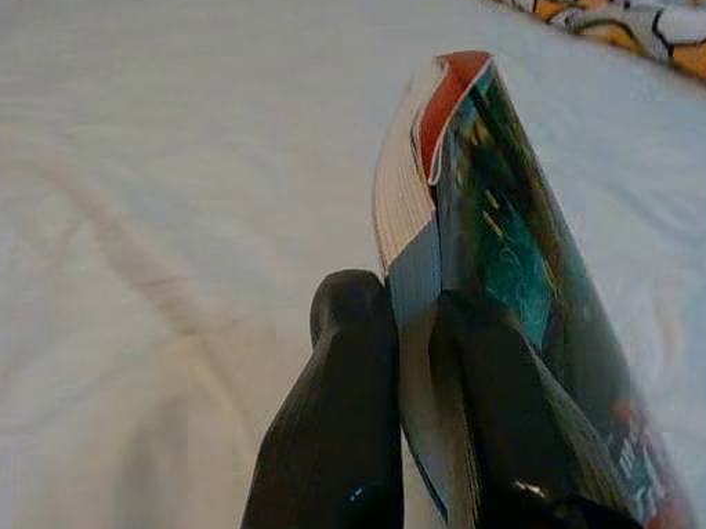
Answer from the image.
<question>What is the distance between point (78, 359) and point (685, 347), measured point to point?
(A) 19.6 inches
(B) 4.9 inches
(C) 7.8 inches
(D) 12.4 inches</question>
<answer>(D) 12.4 inches</answer>
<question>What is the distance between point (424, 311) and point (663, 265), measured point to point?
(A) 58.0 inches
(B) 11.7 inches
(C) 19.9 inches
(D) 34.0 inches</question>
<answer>(B) 11.7 inches</answer>
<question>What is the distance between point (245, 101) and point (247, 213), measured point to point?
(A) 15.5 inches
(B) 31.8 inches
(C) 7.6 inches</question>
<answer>(C) 7.6 inches</answer>
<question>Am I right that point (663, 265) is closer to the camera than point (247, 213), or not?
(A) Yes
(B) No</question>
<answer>(A) Yes</answer>
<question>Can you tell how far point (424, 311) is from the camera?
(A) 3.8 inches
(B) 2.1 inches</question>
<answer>(A) 3.8 inches</answer>
